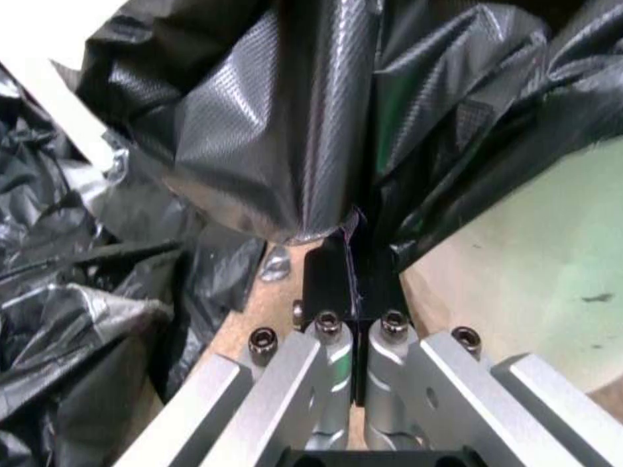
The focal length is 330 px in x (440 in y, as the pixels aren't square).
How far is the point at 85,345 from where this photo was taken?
288 millimetres

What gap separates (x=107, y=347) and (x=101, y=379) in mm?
22

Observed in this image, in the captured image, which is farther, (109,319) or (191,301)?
(191,301)

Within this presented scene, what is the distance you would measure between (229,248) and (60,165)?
0.339 m

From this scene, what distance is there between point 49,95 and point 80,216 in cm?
15.9

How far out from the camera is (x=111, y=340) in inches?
11.96

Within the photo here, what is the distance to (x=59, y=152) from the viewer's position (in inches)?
21.18

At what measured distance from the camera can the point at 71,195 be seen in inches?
19.14

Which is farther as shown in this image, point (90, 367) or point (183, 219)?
point (183, 219)

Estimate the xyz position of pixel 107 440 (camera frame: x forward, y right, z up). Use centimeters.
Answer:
(31.2, -19.8, -15.1)

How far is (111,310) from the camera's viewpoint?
12.09 inches

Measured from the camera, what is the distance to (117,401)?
0.315 meters

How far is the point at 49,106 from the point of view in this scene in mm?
517

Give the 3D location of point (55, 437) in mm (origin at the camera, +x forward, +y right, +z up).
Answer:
(276, -220, -132)

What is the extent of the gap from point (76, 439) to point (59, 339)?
71 mm

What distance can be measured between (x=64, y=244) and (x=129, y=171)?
147 mm

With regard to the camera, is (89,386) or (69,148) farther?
(69,148)

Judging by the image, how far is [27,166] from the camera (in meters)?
0.476

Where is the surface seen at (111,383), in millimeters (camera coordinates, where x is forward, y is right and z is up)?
(307, -192, -108)

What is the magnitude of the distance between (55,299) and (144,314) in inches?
2.97

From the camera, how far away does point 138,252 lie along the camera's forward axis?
40.7cm
